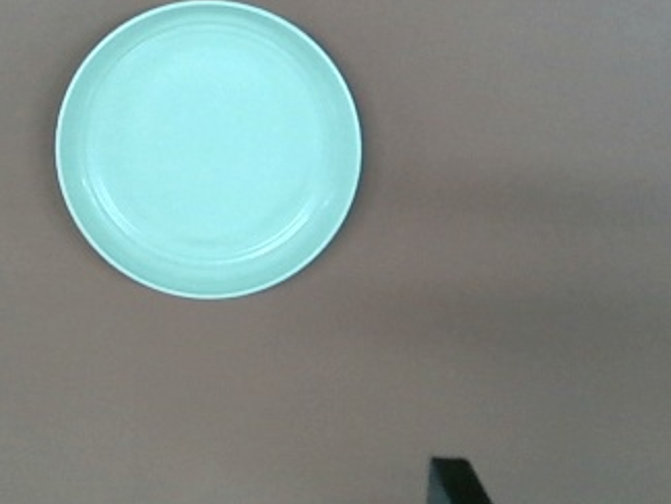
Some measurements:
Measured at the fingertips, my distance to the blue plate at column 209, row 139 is 38.6 cm.
